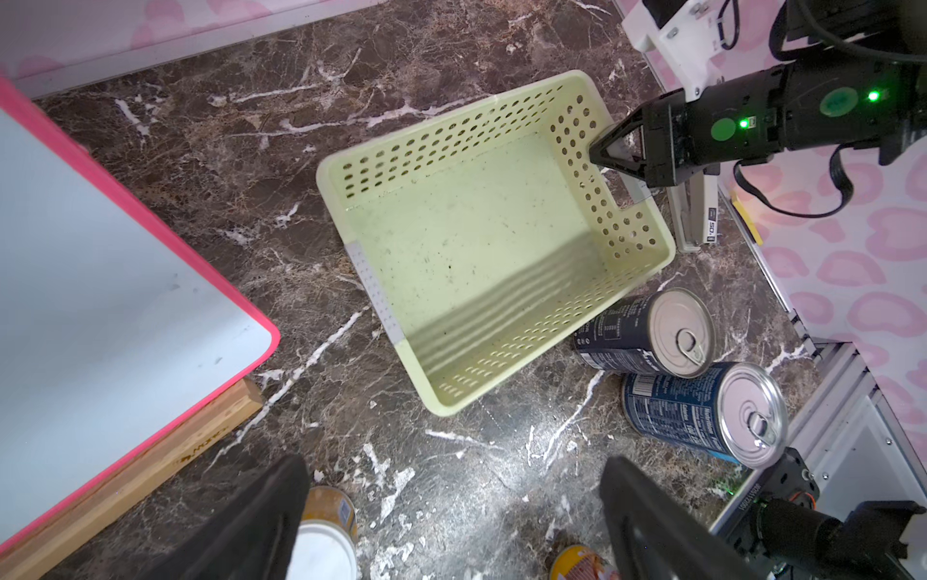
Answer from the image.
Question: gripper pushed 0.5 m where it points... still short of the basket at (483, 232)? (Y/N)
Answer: N

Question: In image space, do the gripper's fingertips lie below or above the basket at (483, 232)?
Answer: below

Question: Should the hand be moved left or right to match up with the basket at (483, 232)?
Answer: right

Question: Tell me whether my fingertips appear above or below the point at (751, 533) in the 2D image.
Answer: above

